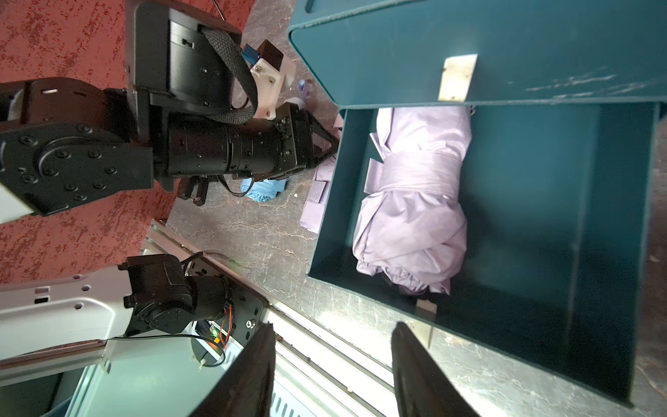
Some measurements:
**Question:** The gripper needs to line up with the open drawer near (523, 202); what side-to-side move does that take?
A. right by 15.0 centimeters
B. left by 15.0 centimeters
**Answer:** A

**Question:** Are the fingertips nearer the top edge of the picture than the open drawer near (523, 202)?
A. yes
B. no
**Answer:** B

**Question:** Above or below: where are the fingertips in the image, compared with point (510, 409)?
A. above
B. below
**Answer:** A

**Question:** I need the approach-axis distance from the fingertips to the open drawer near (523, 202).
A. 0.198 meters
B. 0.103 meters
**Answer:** B

